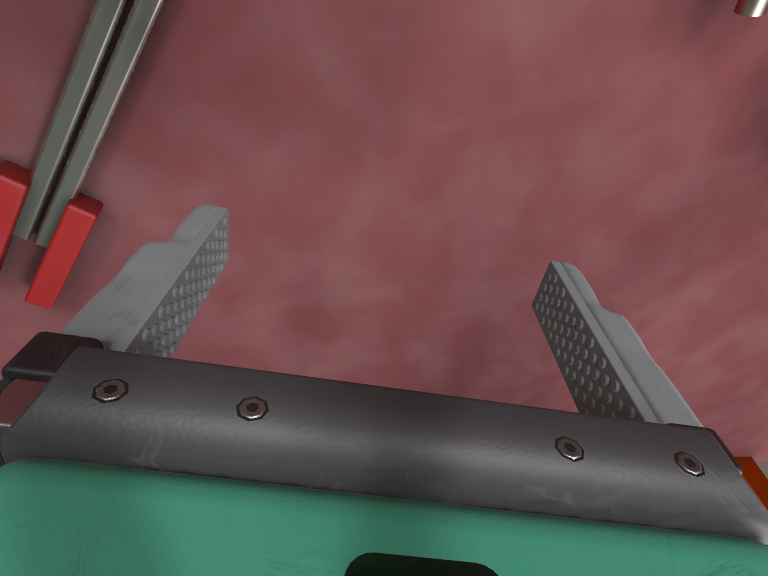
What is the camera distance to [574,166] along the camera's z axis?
0.876 feet

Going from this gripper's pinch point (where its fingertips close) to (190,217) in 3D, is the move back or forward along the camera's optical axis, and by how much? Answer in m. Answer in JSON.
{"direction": "back", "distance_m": 0.021}

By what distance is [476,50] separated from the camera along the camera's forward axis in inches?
8.46

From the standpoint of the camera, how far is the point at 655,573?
59mm

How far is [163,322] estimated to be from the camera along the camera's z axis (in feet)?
0.364

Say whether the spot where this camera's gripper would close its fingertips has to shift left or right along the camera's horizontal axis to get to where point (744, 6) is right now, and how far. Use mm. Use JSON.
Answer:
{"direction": "right", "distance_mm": 151}

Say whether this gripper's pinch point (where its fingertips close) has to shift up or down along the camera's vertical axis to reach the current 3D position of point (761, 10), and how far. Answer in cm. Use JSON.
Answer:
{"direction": "up", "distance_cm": 10.7}

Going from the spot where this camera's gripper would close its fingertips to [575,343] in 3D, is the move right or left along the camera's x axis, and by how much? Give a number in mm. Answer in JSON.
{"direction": "right", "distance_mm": 55}

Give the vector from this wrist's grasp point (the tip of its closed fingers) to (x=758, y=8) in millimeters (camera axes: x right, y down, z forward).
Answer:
(155, -107, 31)

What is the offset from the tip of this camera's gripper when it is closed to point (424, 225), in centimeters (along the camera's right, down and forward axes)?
(2.3, -2.8, 11.8)

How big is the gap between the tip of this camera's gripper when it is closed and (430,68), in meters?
0.108

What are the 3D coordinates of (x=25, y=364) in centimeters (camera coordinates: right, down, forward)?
(-6.3, 1.3, 8.2)

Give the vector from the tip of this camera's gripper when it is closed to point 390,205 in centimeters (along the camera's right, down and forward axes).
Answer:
(0.2, -3.7, 10.4)

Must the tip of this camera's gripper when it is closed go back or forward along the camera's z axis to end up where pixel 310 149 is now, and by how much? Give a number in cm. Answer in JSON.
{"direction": "forward", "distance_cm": 7.3}

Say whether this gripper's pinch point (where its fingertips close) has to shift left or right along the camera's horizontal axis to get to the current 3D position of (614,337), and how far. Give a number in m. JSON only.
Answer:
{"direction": "right", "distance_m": 0.061}

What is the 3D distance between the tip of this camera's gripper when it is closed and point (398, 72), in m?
0.104

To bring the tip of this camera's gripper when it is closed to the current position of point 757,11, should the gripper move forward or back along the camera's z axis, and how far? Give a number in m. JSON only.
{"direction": "forward", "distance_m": 0.032}
